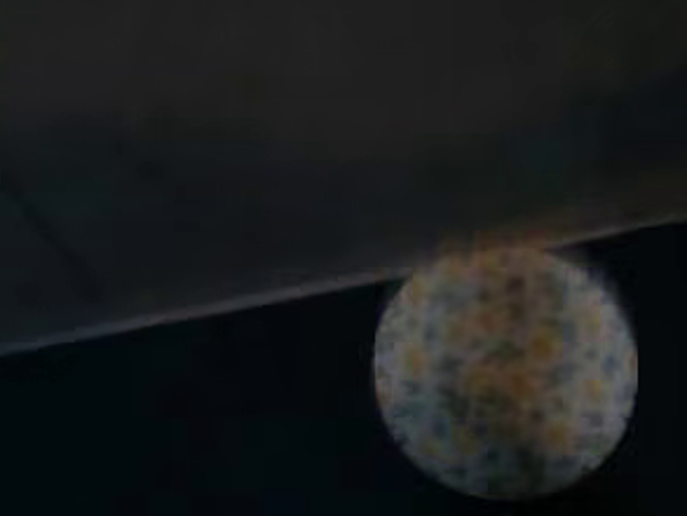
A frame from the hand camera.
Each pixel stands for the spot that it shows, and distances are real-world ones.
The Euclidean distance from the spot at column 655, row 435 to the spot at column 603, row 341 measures 7.7 cm.
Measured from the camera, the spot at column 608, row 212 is 63.4 cm away.
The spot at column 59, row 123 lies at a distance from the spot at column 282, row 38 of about 9.2 cm.
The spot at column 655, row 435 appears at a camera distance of 69.4 cm.
